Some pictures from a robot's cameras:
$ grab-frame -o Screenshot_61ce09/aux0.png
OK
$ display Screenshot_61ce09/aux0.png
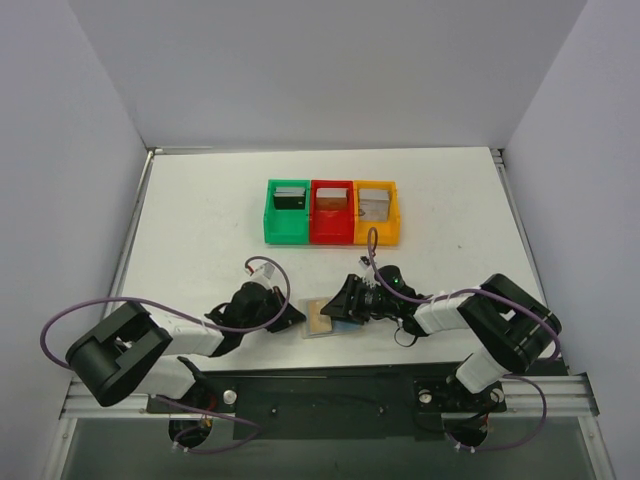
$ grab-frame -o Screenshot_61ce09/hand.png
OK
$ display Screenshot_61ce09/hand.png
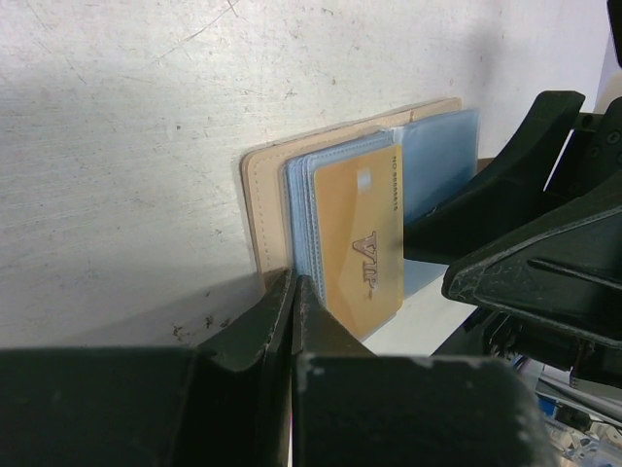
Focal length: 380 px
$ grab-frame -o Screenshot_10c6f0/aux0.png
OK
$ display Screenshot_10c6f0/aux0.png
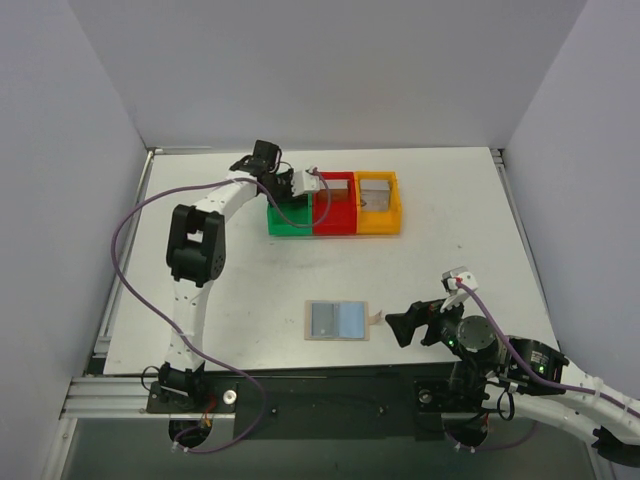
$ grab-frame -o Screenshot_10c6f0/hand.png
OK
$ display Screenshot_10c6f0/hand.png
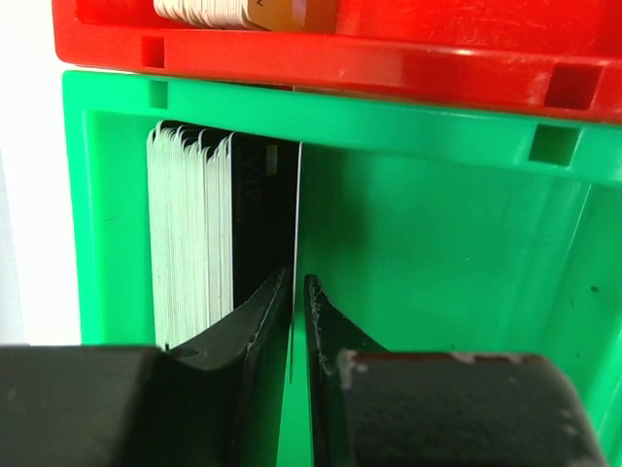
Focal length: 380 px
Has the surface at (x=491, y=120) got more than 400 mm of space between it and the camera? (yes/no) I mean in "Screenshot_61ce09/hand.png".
no
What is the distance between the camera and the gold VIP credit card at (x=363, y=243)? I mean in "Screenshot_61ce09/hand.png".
~167 mm
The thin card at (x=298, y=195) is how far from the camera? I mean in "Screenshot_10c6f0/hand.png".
~170 mm
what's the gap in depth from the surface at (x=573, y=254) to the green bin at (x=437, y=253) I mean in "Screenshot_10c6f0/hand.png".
~24 mm
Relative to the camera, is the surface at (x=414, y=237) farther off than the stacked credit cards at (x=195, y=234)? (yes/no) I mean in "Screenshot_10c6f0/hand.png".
yes
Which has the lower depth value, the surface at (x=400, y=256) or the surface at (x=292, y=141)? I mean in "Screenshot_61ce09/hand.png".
the surface at (x=292, y=141)
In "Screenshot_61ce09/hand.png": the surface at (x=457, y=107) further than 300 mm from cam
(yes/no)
no
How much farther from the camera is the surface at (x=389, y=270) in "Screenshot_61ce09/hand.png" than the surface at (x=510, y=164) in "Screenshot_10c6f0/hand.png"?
113 mm
